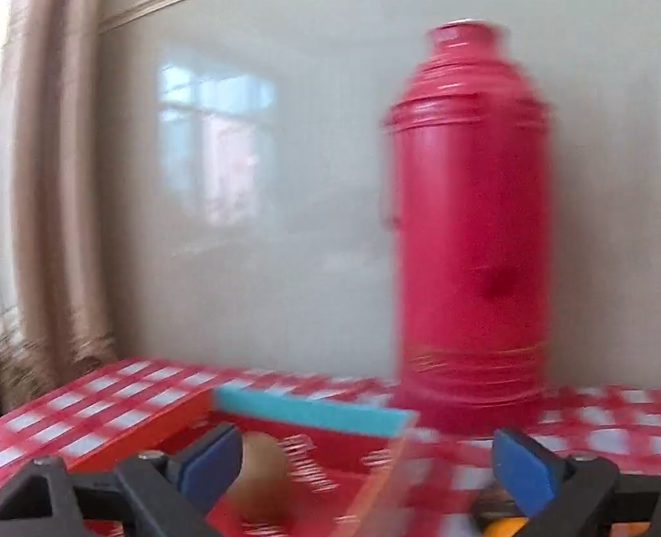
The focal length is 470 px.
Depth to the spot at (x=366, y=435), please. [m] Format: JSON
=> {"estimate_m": 0.320}
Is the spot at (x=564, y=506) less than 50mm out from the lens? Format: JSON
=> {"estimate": false}
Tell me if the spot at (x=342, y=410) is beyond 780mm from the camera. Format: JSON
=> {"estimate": false}
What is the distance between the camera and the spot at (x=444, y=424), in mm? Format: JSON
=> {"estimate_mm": 377}
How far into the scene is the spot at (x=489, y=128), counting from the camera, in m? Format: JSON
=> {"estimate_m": 0.308}
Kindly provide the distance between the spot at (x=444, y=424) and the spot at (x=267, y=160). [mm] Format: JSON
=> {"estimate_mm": 379}
